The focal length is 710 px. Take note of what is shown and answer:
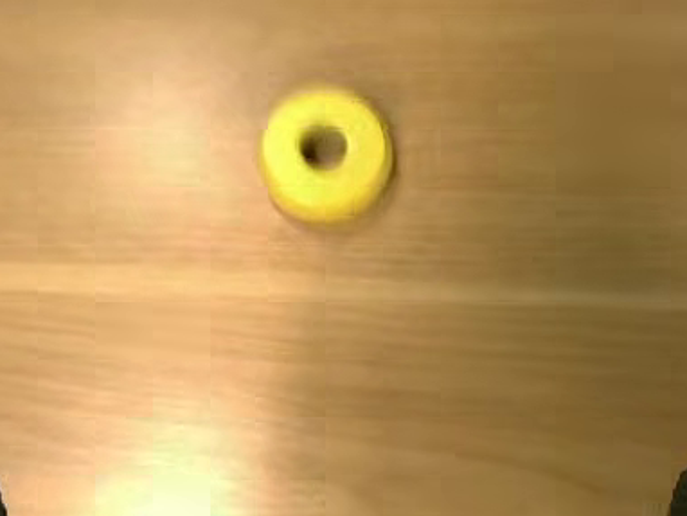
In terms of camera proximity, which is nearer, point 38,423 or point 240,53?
point 38,423

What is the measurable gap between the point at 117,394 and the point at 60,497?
0.136 ft

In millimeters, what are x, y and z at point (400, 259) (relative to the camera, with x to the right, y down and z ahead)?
(21, 1, 262)

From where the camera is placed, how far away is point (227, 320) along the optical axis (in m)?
0.259

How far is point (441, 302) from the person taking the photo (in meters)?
0.260

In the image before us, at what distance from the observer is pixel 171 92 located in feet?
0.892

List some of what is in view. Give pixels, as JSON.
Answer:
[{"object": "yellow ring", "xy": [326, 155]}]

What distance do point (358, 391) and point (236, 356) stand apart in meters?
0.046

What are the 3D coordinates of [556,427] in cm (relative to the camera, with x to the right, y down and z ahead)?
(7.7, 6.1, 25.3)

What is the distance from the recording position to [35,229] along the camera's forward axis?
26.4cm

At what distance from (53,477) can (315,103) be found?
0.164 metres

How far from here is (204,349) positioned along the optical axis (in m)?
0.257

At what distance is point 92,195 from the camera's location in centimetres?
26.6

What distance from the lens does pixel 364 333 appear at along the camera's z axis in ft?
0.847

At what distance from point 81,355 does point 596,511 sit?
0.636 ft

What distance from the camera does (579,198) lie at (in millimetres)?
266

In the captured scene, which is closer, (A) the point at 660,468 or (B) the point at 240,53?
(A) the point at 660,468
